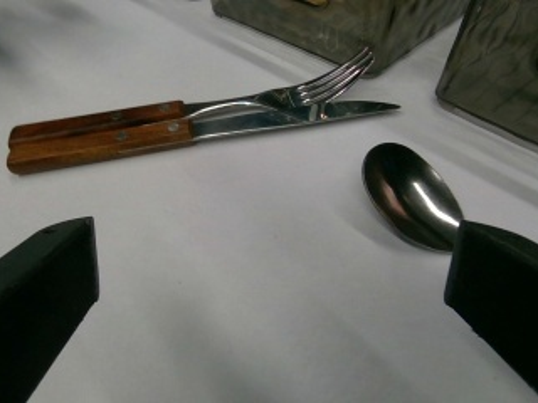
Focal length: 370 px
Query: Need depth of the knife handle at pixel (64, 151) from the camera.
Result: 7 in
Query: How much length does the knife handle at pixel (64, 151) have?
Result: 4 in
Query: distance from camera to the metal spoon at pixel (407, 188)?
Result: 6 in
